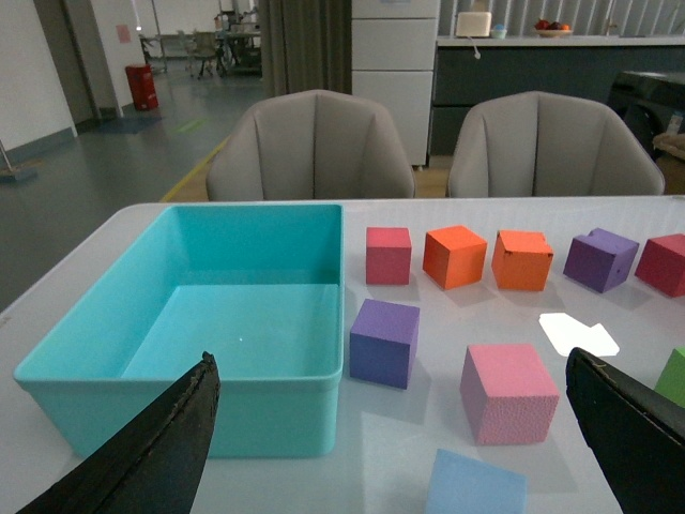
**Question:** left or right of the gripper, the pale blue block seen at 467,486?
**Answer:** right

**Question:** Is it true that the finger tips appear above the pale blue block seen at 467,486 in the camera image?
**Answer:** yes

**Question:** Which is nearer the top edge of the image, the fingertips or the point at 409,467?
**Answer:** the fingertips

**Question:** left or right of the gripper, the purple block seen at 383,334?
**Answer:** right

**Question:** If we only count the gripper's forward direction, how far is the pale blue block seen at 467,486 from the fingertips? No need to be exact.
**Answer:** approx. 9 cm

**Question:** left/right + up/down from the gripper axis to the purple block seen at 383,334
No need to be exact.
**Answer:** right: 3 cm; down: 19 cm

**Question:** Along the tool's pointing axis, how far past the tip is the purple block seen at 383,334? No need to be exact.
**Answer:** approx. 23 cm

